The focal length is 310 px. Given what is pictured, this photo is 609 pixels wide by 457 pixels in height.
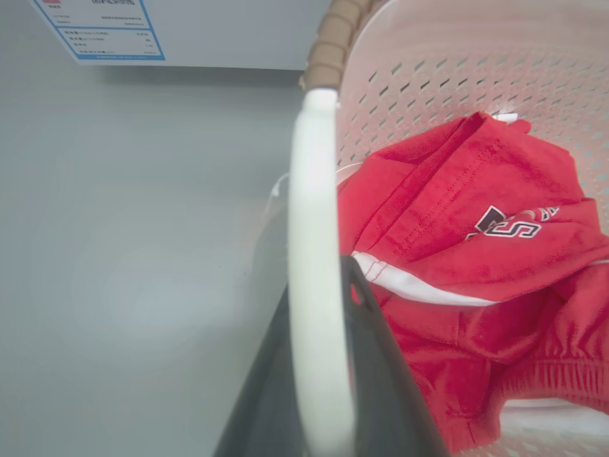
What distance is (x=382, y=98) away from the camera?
0.549 feet

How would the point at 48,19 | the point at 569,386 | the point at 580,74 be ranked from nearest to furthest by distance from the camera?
the point at 569,386 → the point at 580,74 → the point at 48,19

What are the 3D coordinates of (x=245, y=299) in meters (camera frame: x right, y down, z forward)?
(-0.045, 0.056, 0.247)

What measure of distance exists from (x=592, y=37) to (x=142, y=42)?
29.8cm

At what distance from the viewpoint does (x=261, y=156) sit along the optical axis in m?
0.270

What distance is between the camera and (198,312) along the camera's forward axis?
24.1 cm

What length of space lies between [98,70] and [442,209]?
0.285m

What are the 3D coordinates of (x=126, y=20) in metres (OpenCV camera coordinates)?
(-0.125, -0.146, 0.231)

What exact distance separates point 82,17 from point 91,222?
143 mm

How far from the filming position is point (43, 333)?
22.5cm

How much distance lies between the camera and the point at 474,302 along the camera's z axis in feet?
0.503

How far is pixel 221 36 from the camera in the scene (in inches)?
9.76

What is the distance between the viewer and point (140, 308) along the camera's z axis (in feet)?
0.776

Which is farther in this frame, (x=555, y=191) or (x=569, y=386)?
(x=555, y=191)

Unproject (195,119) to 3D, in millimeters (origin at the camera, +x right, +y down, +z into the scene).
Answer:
(-89, -89, 268)

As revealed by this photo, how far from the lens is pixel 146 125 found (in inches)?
10.32

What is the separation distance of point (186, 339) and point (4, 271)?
0.445 ft

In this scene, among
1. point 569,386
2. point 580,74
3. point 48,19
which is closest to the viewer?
point 569,386

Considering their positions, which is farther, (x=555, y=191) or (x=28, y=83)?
(x=28, y=83)

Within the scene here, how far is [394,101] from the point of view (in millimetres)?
174

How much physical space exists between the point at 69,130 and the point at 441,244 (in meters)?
0.283

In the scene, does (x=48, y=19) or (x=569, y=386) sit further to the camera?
(x=48, y=19)

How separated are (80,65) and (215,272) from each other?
0.199m
